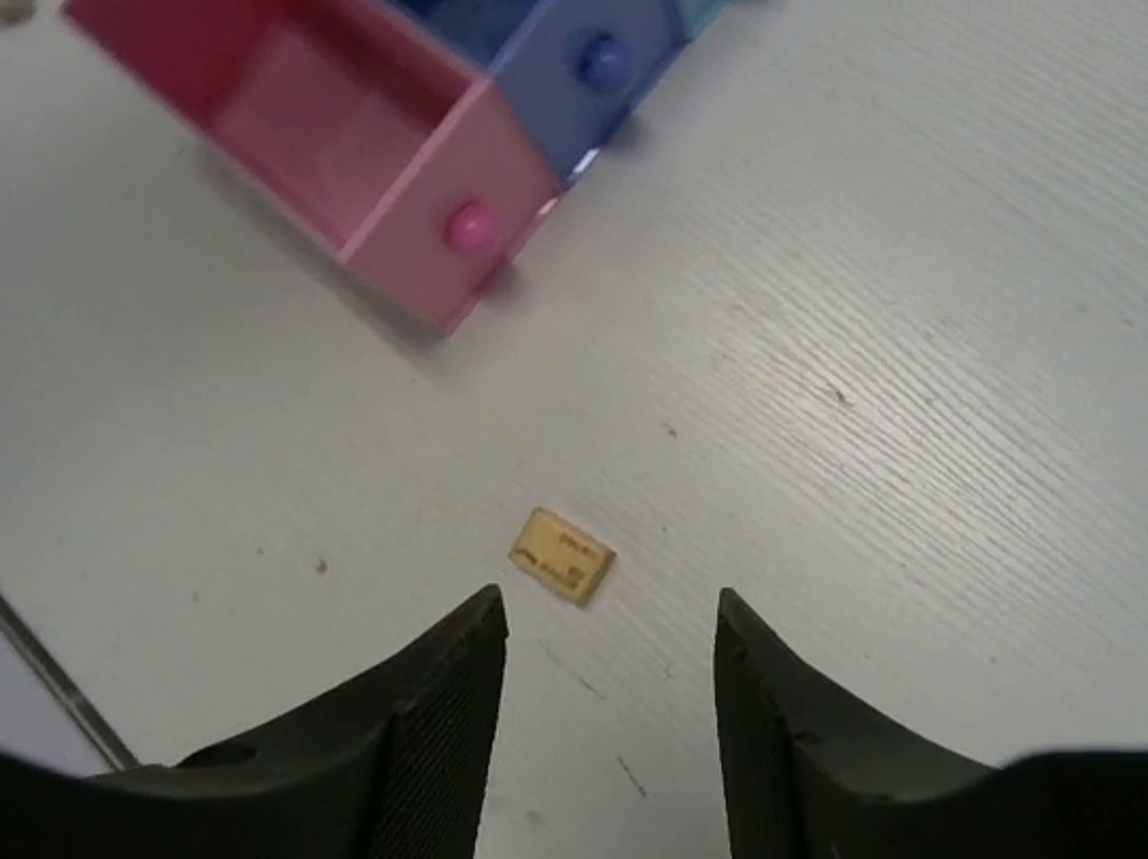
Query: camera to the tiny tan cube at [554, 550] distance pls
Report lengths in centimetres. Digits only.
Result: 30.0
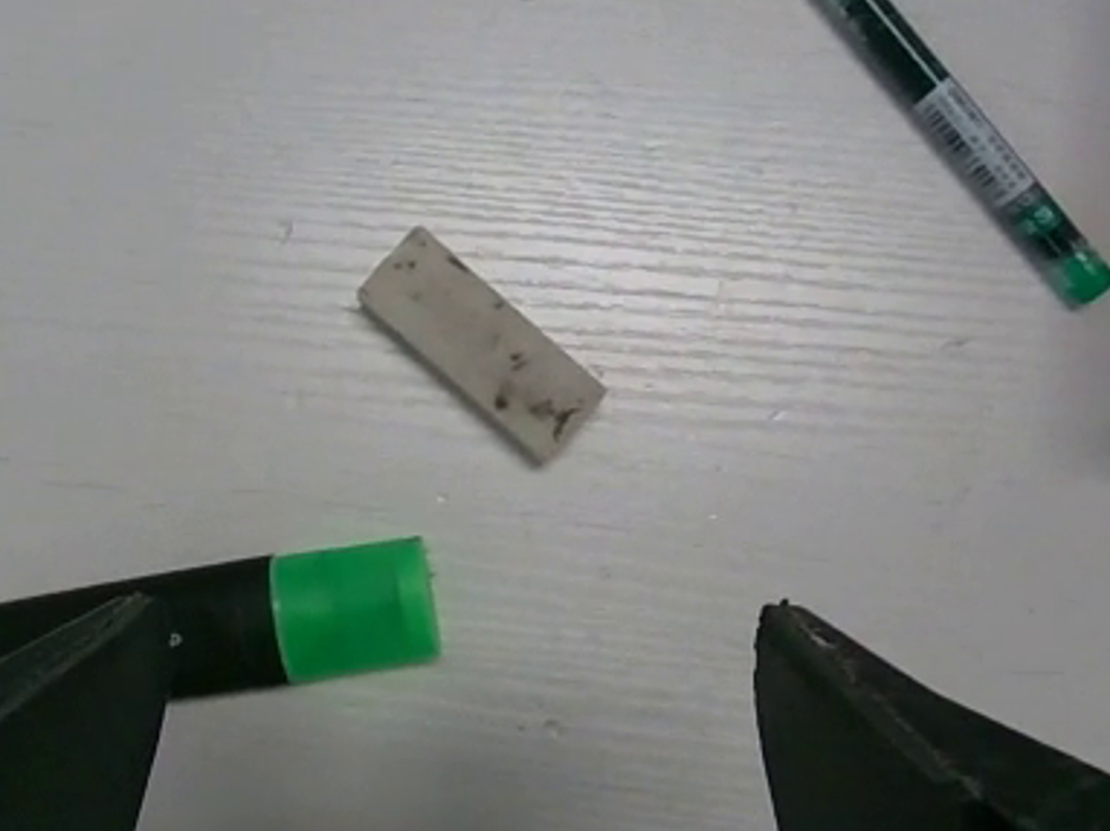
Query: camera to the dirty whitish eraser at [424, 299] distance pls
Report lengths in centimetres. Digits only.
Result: 23.9
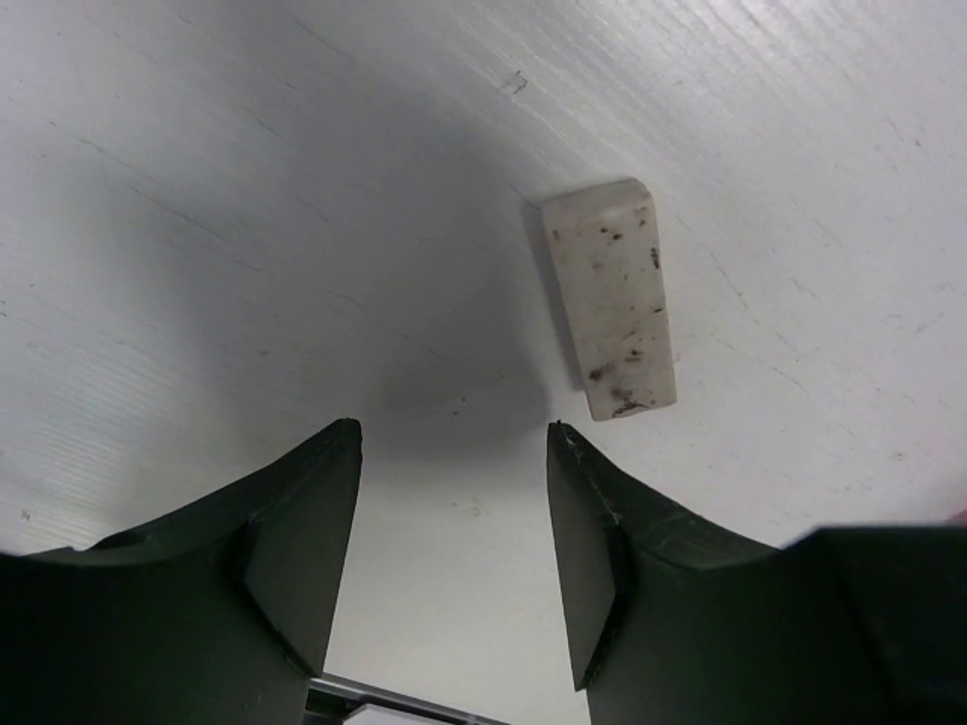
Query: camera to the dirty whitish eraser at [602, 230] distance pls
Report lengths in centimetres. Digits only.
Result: 11.0
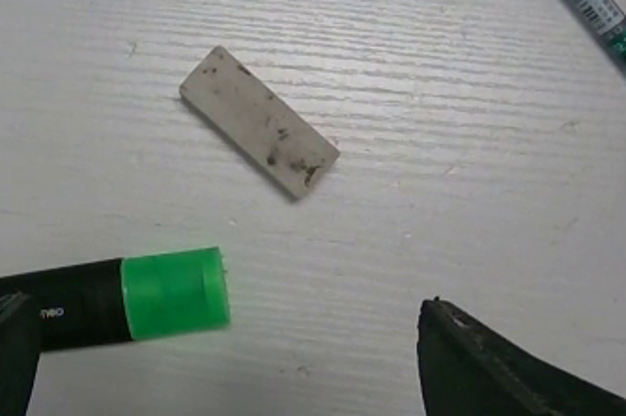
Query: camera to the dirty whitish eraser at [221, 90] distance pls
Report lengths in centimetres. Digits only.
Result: 23.8
